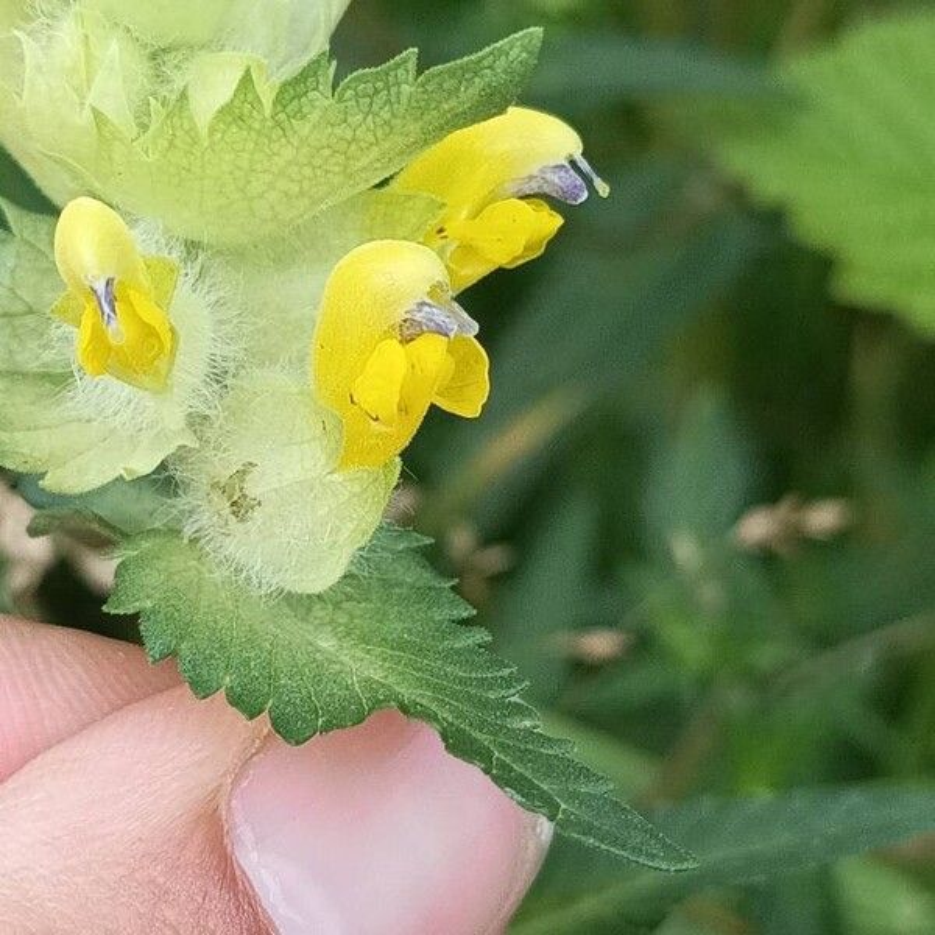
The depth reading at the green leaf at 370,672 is 10.4 centimetres.
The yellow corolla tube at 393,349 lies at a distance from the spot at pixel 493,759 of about 1.9 centimetres.
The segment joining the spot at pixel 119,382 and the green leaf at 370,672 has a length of 1.8 centimetres.
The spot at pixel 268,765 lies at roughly 11.5 centimetres from the camera.
